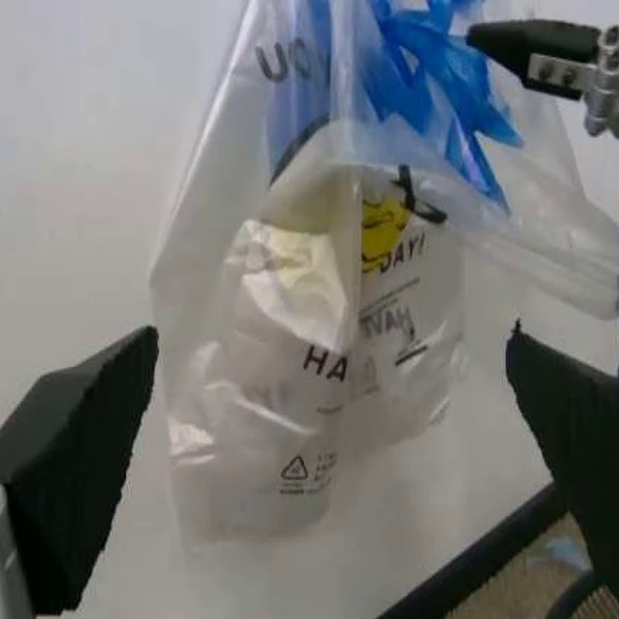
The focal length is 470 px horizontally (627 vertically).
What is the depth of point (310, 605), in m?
0.43
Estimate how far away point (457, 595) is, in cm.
55.0
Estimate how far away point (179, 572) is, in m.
0.35
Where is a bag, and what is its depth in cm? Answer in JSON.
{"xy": [367, 149], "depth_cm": 26.8}
